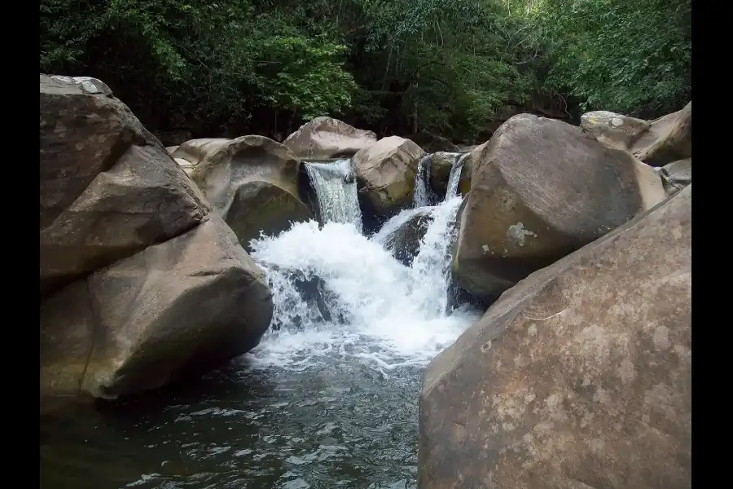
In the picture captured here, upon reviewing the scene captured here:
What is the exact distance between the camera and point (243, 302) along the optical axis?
4453 mm

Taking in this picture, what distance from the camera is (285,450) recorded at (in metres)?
3.60

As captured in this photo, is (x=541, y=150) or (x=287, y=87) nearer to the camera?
(x=541, y=150)

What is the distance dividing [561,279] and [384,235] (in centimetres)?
605

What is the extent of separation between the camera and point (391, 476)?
3266 millimetres

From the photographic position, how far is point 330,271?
23.5ft

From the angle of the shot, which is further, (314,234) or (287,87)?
(287,87)

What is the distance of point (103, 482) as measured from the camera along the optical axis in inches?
125

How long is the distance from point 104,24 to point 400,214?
598 cm

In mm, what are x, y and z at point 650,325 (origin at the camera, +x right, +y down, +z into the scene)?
(913, 261, 1820)

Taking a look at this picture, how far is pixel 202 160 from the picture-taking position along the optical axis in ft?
26.5

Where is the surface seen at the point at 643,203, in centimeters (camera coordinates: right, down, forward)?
(204, -30, 416)

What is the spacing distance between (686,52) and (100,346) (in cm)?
757

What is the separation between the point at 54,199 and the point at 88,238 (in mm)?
365

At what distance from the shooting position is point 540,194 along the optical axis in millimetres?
4133

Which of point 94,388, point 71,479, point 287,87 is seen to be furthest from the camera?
point 287,87

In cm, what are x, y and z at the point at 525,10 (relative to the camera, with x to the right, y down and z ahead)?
(541, -796, 1923)

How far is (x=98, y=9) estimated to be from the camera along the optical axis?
9.79m

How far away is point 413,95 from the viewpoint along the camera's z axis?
16.6 m

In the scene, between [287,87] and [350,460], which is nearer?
[350,460]

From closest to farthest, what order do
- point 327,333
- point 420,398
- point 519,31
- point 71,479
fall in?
point 420,398, point 71,479, point 327,333, point 519,31

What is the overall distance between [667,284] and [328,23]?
14.2 metres

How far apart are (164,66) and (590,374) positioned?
35.0ft
